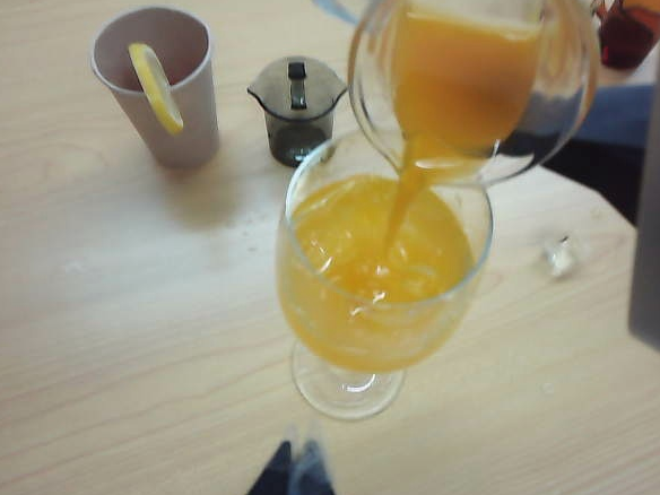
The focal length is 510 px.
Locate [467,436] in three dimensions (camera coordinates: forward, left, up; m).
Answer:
(0.317, -0.086, -0.118)

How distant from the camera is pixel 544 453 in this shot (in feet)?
1.028

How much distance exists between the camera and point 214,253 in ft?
1.213

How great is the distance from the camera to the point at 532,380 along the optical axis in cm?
33.4

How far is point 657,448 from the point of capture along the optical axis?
31.6 cm

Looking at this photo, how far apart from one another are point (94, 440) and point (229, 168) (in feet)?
0.684

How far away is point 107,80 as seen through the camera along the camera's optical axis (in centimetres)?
33.3

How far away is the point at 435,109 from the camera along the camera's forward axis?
0.473ft

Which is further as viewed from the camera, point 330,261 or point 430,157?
point 330,261

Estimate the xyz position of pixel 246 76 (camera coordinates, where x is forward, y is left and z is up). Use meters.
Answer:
(0.446, 0.071, 0.146)

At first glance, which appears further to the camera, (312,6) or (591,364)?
(312,6)

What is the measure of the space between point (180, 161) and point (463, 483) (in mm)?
295

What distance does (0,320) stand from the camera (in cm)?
34.4

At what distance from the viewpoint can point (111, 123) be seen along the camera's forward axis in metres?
0.419

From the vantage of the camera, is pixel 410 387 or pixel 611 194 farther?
pixel 410 387

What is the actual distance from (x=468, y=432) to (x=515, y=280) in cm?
11.4

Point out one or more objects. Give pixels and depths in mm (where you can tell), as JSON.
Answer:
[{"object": "cup", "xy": [472, 76], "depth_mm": 137}, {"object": "goblet", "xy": [313, 314]}]

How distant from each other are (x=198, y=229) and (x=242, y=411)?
135mm
